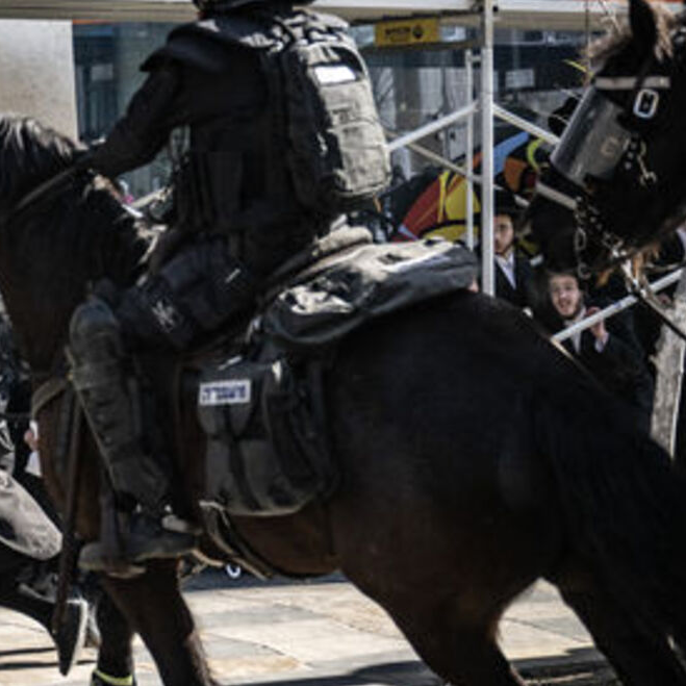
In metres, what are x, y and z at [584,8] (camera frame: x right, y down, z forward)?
(1.35, -1.87, 12.40)

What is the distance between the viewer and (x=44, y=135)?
23.1 ft

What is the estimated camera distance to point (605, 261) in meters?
6.07

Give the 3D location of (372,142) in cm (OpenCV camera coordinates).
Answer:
(8, -58, 644)

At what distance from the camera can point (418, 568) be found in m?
5.79

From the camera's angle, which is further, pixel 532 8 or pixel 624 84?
pixel 532 8

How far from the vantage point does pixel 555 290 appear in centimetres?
1199

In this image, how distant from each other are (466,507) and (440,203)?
972 cm

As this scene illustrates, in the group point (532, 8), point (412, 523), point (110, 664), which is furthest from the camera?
point (532, 8)

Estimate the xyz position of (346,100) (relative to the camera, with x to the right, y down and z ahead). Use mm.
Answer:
(9, -696, 6367)

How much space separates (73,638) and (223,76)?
7.99ft

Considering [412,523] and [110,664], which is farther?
[110,664]

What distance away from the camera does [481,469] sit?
5.72 metres

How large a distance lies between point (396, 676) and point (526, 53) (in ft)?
25.2

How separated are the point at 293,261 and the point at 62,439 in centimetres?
99

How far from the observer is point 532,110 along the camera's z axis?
16.2 metres

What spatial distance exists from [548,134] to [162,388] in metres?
4.98

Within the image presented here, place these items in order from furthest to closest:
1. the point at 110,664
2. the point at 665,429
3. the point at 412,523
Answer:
the point at 665,429, the point at 110,664, the point at 412,523

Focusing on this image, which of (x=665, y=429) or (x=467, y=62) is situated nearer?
(x=665, y=429)

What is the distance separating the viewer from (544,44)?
642 inches

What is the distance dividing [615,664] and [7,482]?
4.88 meters

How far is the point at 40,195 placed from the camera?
694 cm

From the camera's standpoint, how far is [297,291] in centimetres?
610
